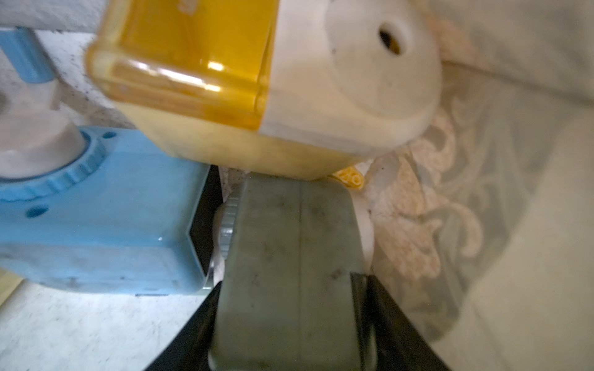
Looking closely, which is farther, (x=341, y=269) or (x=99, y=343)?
(x=99, y=343)

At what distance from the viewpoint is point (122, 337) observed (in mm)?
117

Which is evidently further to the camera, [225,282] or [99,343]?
[99,343]

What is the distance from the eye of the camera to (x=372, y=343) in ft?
0.243

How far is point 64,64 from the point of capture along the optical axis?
95 millimetres

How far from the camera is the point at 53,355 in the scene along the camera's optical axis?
0.110 metres

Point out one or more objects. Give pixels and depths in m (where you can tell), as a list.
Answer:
- blue sharpener (96, 209): 0.073 m
- sage green pencil sharpener (290, 240)

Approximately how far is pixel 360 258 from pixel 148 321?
125mm

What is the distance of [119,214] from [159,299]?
78mm

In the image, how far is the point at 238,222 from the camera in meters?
0.090

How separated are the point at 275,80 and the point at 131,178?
0.232ft

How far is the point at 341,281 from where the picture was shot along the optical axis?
8.0cm

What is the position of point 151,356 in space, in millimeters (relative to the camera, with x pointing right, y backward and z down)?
(-77, -116, 93)

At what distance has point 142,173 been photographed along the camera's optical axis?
0.277ft

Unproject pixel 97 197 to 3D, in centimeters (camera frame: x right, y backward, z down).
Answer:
(-7.0, -7.5, 0.7)

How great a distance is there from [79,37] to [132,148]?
0.052 meters

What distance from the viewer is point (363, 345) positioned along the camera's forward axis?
71 mm
